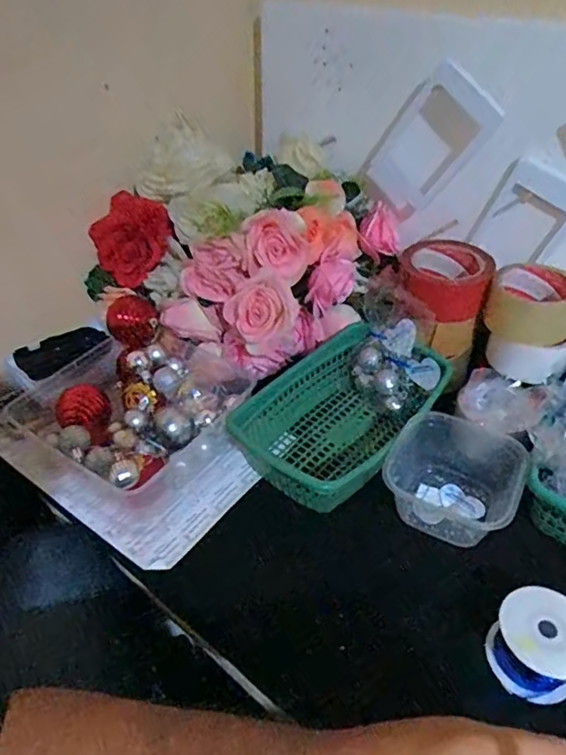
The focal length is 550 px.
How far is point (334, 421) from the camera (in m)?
0.57
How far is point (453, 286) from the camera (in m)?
0.63
